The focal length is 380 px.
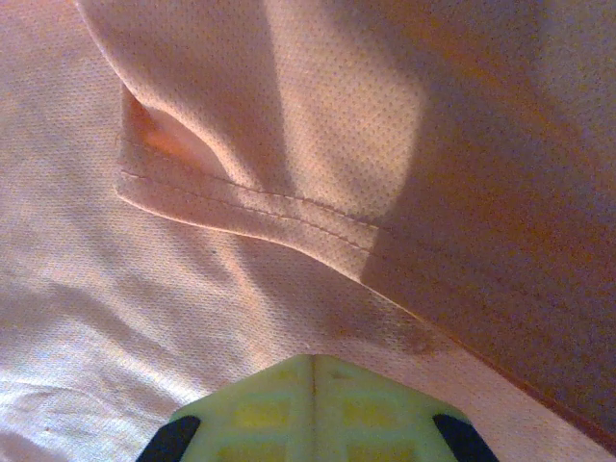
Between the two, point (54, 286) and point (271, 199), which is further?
point (54, 286)

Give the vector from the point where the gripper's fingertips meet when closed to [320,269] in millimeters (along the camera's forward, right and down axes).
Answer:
(17, 2, -25)

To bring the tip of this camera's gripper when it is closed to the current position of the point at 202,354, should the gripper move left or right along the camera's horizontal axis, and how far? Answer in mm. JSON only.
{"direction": "left", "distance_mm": 39}

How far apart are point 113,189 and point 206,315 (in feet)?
0.173

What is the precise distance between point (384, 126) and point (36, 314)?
0.159m

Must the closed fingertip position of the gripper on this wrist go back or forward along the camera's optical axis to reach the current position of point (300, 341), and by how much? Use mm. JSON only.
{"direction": "forward", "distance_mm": 25}

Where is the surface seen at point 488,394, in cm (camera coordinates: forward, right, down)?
(10.4, 5.0, 4.5)

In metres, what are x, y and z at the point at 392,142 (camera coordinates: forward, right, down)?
(0.091, 0.020, -0.022)

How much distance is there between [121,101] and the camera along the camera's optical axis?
0.352 feet

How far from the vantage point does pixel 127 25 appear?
0.314 ft

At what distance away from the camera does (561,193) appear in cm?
8.4

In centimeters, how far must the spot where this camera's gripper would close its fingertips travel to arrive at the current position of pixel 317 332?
2.3

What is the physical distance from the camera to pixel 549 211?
85 mm

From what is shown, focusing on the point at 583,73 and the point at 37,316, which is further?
the point at 37,316

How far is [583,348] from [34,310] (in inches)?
7.59

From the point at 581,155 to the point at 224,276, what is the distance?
100mm

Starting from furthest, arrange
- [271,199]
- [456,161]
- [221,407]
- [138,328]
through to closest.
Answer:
1. [138,328]
2. [271,199]
3. [456,161]
4. [221,407]

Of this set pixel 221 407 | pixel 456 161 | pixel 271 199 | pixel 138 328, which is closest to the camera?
pixel 221 407

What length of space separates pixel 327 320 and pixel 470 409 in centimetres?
4.8

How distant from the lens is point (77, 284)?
0.144 meters

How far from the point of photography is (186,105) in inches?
3.91

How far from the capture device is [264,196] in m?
0.109

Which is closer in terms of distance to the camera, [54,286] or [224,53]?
[224,53]

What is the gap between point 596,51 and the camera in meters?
0.077

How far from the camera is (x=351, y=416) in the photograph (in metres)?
0.071

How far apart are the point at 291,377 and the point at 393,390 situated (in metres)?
0.021

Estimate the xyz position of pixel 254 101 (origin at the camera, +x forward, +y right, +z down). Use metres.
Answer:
(0.101, -0.015, -0.036)
